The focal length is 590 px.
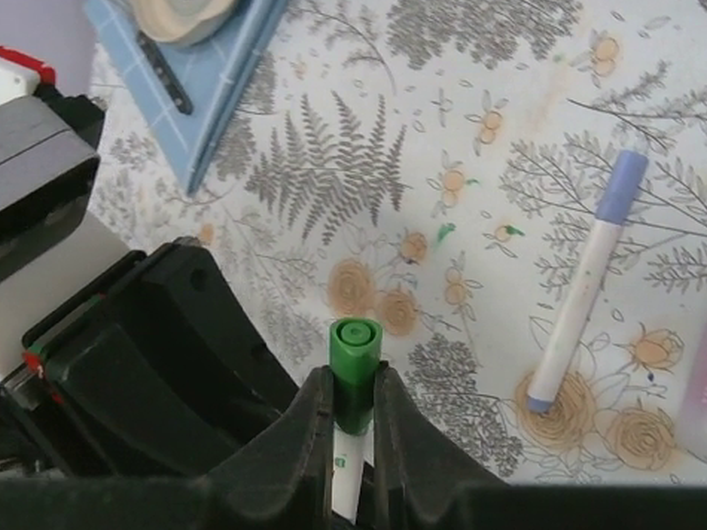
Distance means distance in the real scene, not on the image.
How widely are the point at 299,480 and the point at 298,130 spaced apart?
356 millimetres

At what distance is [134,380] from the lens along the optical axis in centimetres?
16.6

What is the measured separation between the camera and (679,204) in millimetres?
238

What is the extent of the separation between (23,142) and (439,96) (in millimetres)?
230

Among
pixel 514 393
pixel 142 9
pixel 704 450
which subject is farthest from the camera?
pixel 142 9

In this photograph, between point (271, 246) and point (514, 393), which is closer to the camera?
point (514, 393)

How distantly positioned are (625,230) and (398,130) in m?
0.15

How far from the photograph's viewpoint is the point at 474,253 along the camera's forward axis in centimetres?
30.7

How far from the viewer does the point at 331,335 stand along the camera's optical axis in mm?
136

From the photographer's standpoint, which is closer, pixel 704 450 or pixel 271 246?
pixel 704 450

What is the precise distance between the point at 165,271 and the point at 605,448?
0.20 m

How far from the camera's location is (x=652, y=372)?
242mm

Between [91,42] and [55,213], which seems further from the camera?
[91,42]

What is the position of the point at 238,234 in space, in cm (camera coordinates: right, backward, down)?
(-8.9, -45.7, -2.3)

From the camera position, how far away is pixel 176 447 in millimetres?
168

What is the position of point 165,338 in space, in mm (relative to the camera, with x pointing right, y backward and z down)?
(-61, -188, 24)

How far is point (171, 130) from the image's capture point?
52.2 centimetres

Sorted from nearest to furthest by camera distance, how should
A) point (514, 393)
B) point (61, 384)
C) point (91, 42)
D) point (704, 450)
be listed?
point (61, 384), point (704, 450), point (514, 393), point (91, 42)

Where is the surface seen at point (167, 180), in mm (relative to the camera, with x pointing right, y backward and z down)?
(-169, -539, -76)

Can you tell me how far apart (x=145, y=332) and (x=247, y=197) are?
0.907ft

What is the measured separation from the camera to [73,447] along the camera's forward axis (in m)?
0.18

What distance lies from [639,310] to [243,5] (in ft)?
1.14

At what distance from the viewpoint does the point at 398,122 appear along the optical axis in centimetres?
34.7
